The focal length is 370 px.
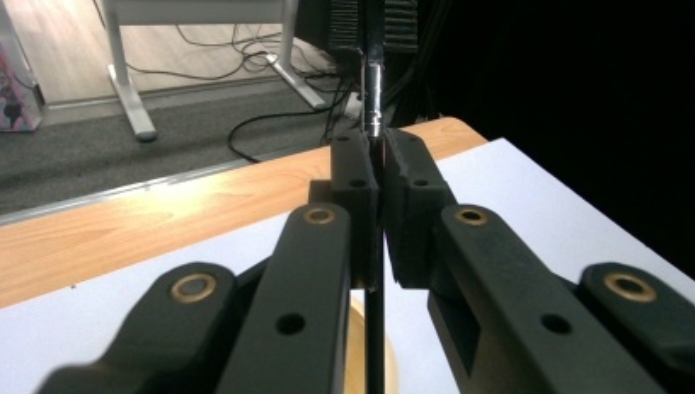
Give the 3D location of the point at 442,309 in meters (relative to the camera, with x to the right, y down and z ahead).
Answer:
(0.021, 0.025, 0.083)

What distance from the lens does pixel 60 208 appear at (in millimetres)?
1050

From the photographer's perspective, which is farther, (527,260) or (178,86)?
(178,86)

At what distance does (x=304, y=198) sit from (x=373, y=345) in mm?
337

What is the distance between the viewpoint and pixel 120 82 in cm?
143.8

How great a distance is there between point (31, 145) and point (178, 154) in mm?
430

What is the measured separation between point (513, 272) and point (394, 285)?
0.974 feet

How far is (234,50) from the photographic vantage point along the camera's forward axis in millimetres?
1998

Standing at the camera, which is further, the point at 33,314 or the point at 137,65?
the point at 137,65

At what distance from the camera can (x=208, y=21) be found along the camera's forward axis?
146.6 cm

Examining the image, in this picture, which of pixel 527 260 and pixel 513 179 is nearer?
pixel 527 260

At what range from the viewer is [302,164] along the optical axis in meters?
0.48

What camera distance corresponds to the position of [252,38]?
213.7 centimetres

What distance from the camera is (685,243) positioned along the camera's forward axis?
94.3 cm

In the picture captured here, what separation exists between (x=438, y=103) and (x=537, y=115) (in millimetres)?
459

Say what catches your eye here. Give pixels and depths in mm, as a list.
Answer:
- stick (375, 86): 120 mm

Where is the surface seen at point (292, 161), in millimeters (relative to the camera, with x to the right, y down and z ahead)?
(-71, -46, 478)

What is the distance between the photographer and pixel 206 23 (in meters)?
1.46
